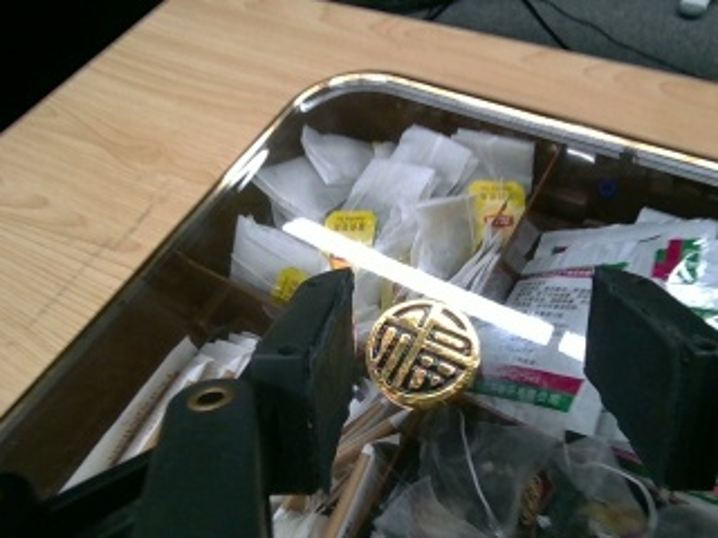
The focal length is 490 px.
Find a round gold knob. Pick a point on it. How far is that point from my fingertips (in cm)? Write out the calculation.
Where the fingertips would meet: at (468, 297), depth ≈ 11.2 cm
Round gold knob: at (422, 350), depth ≈ 13.9 cm
Forward = object depth - fingertip depth = 13.9 - 11.2 = 2.7 cm
Right of the fingertips ≈ -1.1 cm
Down from the fingertips ≈ 1.7 cm
Distance = √(forward² + right² + down²) = √(2.7² + (-1.1)² + 1.7²) = 3.4 cm
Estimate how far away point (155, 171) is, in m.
0.31
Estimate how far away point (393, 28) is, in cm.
36.5
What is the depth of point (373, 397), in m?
0.17
